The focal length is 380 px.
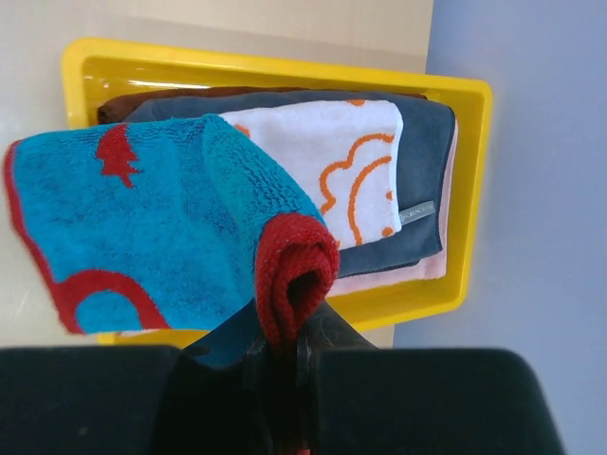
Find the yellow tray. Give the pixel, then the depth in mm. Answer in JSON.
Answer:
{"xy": [266, 71], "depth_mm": 278}

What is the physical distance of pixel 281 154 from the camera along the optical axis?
0.290 m

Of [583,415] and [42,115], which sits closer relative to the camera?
[42,115]

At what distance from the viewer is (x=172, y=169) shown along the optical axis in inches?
6.61

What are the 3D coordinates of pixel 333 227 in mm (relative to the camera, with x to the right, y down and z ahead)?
(24, -3, 327)

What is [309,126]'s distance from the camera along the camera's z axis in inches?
11.34

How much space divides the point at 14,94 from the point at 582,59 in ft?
1.440

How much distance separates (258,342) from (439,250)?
354mm

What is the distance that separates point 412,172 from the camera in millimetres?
355

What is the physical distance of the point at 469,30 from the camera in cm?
39.5

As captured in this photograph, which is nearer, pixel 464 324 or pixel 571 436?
pixel 571 436

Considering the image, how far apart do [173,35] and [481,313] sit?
1.329 ft

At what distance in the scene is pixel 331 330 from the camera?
0.283 feet

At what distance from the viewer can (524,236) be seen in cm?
36.2

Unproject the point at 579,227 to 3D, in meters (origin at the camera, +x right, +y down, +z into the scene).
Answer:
(0.234, -0.002, 0.318)

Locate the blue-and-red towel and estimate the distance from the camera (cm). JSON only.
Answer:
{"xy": [142, 227], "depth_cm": 17.5}

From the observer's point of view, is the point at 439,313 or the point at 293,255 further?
the point at 439,313

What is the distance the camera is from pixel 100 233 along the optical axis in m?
0.178

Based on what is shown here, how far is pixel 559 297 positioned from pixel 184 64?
1.205 feet
